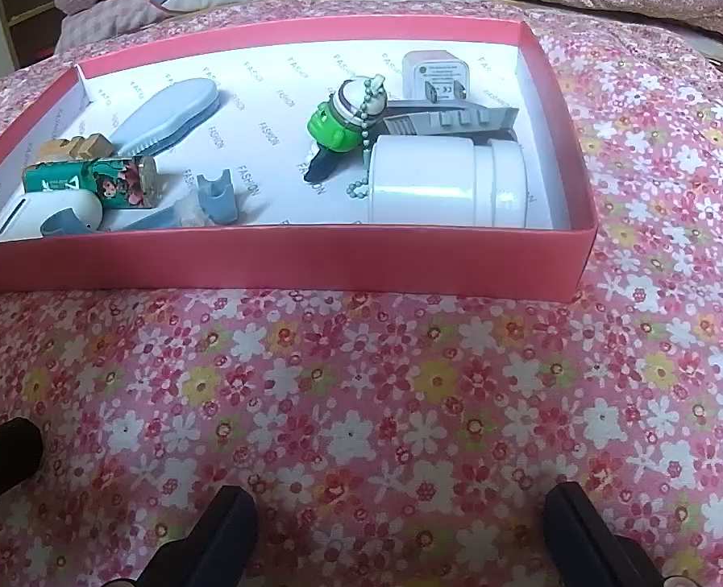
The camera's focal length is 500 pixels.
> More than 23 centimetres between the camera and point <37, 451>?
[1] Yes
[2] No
[2] No
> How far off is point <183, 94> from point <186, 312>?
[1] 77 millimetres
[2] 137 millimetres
[2] 137 millimetres
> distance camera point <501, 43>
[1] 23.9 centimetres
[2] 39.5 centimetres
[1] 23.9 centimetres
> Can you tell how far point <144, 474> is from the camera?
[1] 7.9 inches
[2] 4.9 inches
[2] 4.9 inches
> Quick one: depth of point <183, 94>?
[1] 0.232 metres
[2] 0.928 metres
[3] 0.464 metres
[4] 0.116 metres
[1] 0.232 metres
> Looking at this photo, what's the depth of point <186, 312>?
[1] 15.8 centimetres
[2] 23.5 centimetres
[1] 15.8 centimetres
